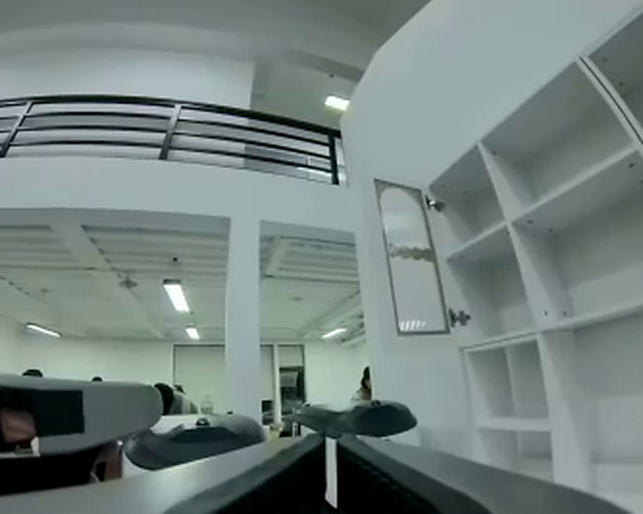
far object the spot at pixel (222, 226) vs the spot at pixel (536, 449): spot at pixel (222, 226)
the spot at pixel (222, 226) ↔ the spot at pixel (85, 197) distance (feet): 3.4
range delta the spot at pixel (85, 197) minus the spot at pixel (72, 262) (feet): -3.2
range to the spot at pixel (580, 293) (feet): 2.3
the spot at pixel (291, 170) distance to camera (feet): 9.0
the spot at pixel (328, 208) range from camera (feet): 7.8
